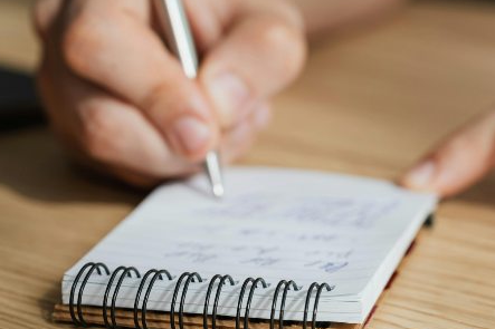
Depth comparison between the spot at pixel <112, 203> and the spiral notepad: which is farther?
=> the spot at pixel <112, 203>
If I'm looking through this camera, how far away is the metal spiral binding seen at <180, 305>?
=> 385 millimeters
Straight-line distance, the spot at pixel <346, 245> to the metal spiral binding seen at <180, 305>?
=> 52 millimeters
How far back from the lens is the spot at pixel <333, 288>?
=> 386 millimeters
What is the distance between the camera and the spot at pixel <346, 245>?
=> 411 millimeters
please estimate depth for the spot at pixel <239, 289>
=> 389 millimeters
